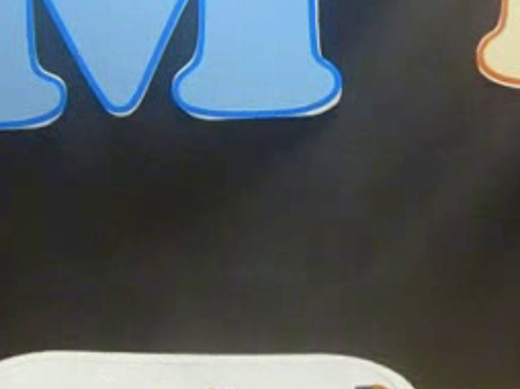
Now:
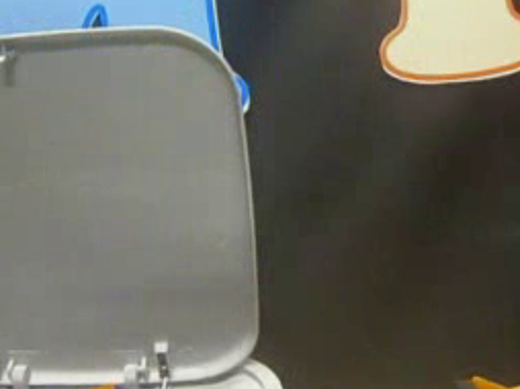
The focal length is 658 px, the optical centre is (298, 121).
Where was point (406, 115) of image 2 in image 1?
[495, 119]
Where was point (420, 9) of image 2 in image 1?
[518, 12]
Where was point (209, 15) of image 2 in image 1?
[310, 0]
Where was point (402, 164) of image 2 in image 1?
[485, 169]
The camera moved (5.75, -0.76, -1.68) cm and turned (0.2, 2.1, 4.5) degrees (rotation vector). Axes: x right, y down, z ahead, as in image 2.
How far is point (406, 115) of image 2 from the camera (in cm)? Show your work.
In image 1: (495, 119)
Lens distortion: too large to triangulate
Depth by eye ≈ 59.8 cm
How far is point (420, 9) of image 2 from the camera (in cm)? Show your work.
In image 1: (518, 12)
Lens distortion: too large to triangulate
Depth by eye ≈ 58.8 cm
